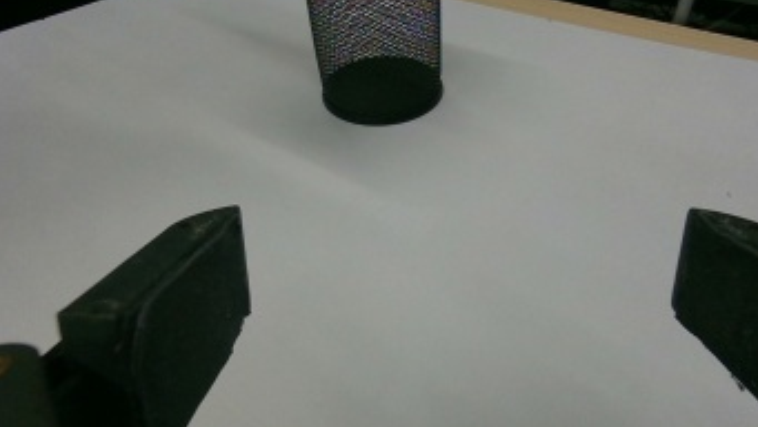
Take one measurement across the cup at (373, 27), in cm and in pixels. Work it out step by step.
Actual span ≈ 7.7 cm
Opposite edges: (312, 27), (441, 27)
Apparent span = 441 − 312 = 129 px
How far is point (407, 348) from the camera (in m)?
0.19
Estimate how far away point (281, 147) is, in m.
0.29
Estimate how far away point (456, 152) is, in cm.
28.5
